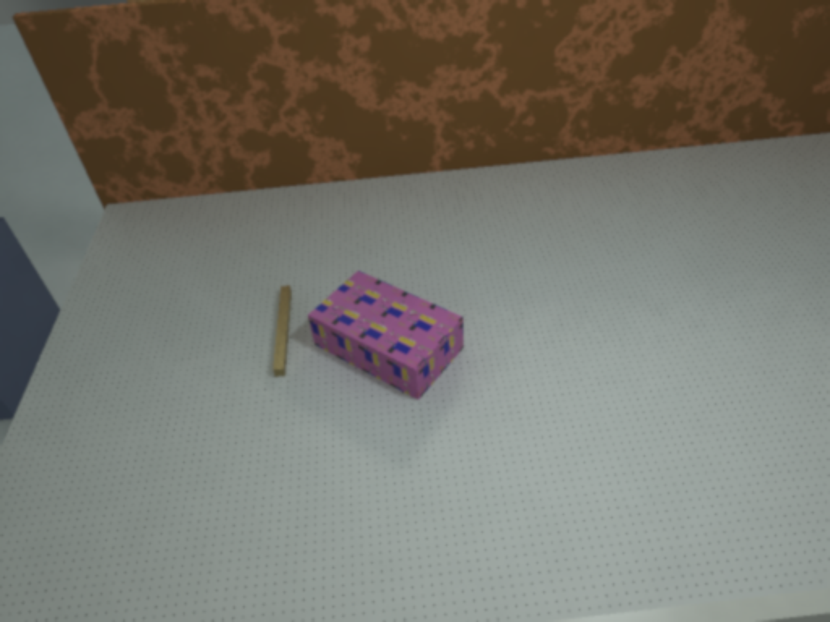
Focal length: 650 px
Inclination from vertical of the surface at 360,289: 90°
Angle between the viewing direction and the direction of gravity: 46°
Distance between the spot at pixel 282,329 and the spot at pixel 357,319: 15.6 cm
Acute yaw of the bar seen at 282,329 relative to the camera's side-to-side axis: 85°
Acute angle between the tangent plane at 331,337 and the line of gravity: 1°
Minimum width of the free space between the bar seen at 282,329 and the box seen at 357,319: 4.7 cm
